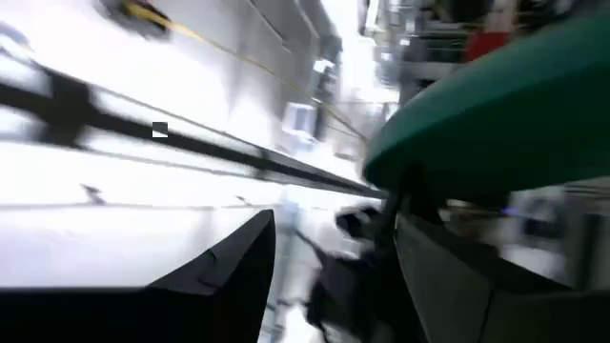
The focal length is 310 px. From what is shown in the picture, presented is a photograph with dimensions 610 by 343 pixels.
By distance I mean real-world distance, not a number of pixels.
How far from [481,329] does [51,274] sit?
7.358ft

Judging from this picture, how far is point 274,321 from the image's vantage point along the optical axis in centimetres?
338.6

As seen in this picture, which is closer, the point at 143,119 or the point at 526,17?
the point at 143,119

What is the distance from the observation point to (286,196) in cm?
399.2

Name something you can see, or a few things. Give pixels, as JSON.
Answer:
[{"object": "plate", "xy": [496, 105]}]

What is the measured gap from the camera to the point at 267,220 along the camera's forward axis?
0.309 feet

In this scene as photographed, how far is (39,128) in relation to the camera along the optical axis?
0.831m

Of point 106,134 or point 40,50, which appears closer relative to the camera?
point 106,134

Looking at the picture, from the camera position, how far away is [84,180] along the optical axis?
1772 mm

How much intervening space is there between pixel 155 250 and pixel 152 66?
1323mm

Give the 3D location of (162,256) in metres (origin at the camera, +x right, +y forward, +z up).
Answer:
(-1.137, 2.379, -0.647)

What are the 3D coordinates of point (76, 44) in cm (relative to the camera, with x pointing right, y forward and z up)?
(-121.1, 158.9, 67.3)

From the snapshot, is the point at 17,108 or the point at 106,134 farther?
the point at 106,134

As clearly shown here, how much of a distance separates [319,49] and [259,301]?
422.0 centimetres

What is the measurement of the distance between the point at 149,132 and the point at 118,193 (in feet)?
3.521

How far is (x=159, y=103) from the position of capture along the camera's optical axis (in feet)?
6.869

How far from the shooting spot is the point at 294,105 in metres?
3.648

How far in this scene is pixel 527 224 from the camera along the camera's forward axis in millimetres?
1011
